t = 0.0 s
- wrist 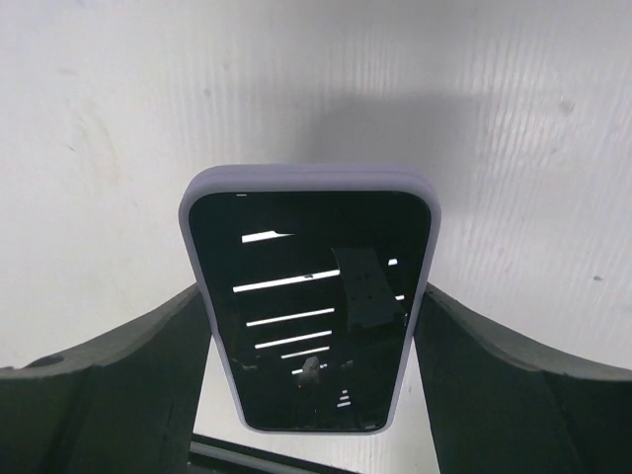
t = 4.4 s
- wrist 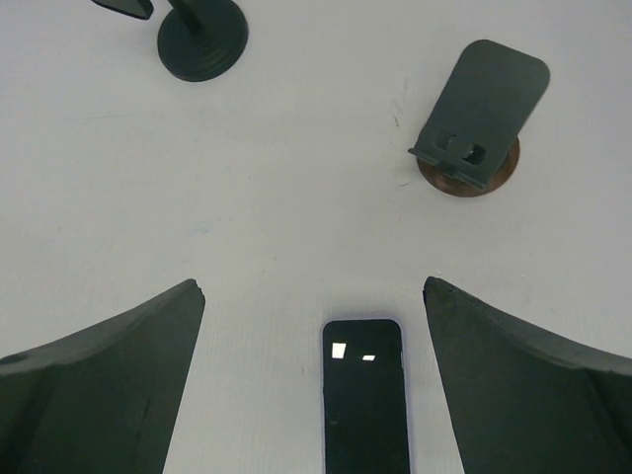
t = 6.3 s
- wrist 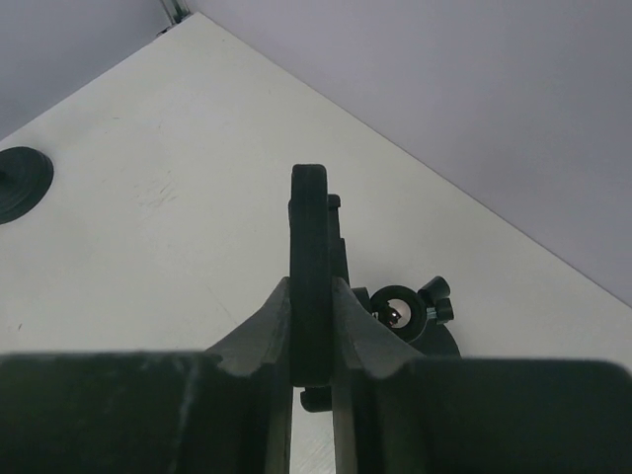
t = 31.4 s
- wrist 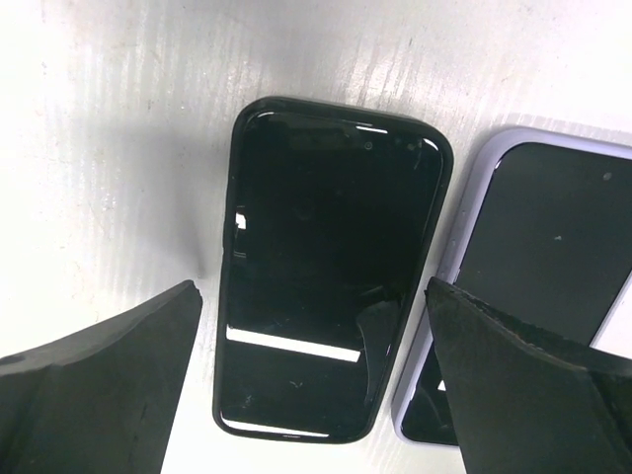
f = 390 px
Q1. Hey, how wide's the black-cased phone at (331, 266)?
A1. 7.7 cm.

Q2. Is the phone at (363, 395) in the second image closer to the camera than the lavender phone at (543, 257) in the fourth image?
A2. No.

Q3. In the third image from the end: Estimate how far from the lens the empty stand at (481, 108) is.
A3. 29.9 cm.

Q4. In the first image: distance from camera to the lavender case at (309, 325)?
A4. 13.8 cm.

